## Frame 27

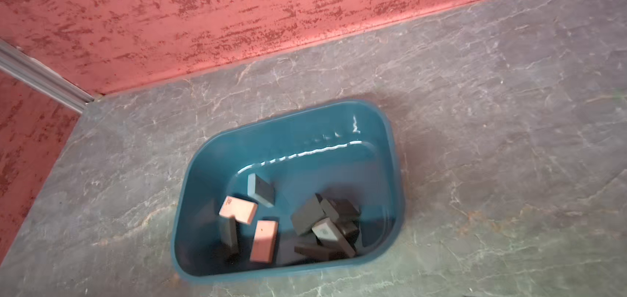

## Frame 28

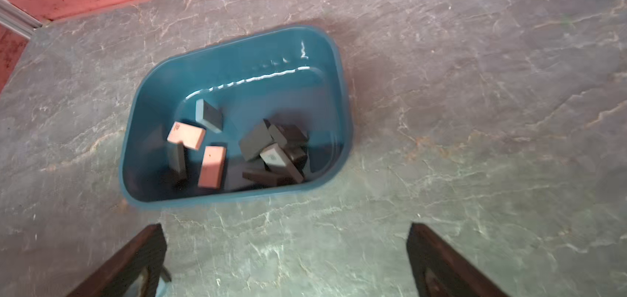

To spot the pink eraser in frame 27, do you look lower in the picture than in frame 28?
Yes.

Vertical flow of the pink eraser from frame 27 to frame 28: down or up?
Up.

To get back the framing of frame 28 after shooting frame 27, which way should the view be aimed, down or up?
Down.

